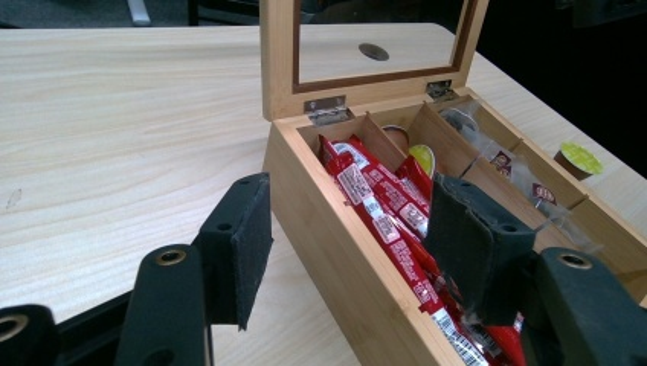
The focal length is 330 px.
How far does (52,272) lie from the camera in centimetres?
19.9

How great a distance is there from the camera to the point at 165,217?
0.24 meters

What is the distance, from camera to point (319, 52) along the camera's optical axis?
9.43 inches

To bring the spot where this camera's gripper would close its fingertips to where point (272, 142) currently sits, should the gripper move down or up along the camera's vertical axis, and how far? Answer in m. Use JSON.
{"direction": "up", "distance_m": 0.037}

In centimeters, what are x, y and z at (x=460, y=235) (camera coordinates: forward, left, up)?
(8.6, -3.6, -1.4)

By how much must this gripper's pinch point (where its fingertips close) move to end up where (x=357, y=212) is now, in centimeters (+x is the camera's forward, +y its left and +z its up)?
(9.0, -1.1, -1.1)

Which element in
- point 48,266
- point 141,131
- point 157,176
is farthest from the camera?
point 141,131

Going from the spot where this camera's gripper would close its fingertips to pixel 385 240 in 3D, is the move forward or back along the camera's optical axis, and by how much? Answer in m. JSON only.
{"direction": "forward", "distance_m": 0.079}

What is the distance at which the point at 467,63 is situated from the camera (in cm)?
33.1

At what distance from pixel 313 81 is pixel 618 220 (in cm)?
26.4

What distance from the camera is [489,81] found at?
55.3 cm

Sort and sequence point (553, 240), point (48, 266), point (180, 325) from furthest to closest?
point (553, 240) → point (48, 266) → point (180, 325)

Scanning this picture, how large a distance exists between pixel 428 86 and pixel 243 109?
184mm

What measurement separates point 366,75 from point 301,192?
0.12 m

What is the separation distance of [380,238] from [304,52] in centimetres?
13.8

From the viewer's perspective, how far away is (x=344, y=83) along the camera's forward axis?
0.26 metres

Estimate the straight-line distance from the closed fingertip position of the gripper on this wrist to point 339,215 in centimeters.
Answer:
7.8

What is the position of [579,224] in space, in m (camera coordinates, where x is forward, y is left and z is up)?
(0.279, -0.217, -0.035)

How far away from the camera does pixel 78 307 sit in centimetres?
19.1

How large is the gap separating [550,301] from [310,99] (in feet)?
0.67

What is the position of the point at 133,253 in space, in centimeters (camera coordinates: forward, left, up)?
(21.9, 12.6, -4.7)

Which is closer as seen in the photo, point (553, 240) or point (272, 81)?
point (272, 81)

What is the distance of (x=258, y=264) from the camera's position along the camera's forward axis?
0.09 metres

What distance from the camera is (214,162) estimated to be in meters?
0.29

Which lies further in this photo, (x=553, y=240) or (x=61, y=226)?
(x=553, y=240)

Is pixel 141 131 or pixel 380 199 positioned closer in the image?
pixel 380 199

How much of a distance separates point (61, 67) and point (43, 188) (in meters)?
0.15
